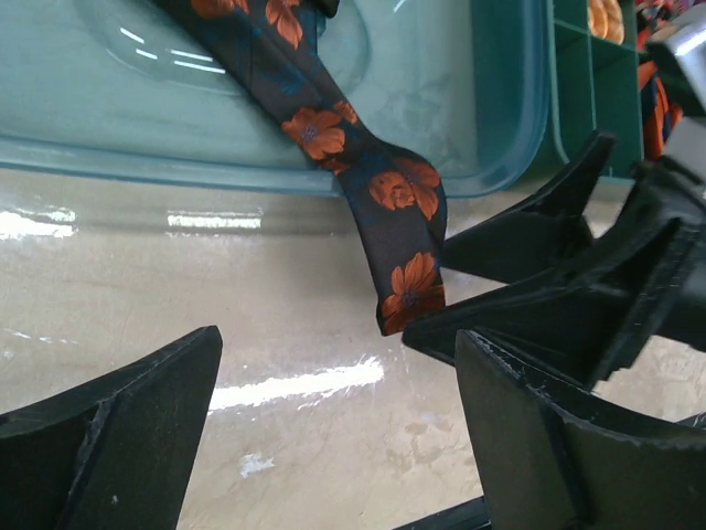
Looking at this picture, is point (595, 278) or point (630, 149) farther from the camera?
point (630, 149)

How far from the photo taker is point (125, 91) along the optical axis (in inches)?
9.42

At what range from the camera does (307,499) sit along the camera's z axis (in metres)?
0.276

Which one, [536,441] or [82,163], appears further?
[82,163]

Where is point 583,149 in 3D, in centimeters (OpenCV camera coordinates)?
(12.3, -6.5, 23.5)

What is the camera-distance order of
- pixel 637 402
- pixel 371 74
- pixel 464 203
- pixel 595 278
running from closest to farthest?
1. pixel 595 278
2. pixel 371 74
3. pixel 464 203
4. pixel 637 402

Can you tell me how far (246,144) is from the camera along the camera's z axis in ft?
0.881

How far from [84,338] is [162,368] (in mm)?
157

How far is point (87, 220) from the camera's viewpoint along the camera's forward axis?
0.229 metres

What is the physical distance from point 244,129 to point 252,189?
0.310ft

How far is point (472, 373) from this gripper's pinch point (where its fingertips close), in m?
0.047

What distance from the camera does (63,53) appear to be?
0.227 metres

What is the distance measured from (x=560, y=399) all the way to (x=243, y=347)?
21.0 centimetres

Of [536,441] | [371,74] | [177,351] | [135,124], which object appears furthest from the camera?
[371,74]

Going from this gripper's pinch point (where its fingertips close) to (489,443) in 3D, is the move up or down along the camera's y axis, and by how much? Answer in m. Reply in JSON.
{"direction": "down", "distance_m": 0.021}

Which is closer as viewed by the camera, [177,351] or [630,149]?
[177,351]

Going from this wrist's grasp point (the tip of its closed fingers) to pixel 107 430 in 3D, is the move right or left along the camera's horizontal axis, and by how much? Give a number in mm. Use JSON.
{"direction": "left", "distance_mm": 40}

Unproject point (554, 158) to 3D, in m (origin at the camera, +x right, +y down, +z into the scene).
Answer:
(0.127, -0.072, 0.279)

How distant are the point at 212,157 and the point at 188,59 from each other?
0.060 m

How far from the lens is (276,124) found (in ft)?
0.910

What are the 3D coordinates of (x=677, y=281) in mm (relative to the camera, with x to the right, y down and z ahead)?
(105, 4, 141)

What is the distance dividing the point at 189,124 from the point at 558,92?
0.916 ft

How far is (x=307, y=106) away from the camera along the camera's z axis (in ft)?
0.833

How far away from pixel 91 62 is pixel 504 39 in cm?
26.4

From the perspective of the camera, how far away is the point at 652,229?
0.138 metres

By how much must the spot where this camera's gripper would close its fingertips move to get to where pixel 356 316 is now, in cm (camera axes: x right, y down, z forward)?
(0.6, 0.9, 14.9)

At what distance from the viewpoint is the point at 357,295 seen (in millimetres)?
299
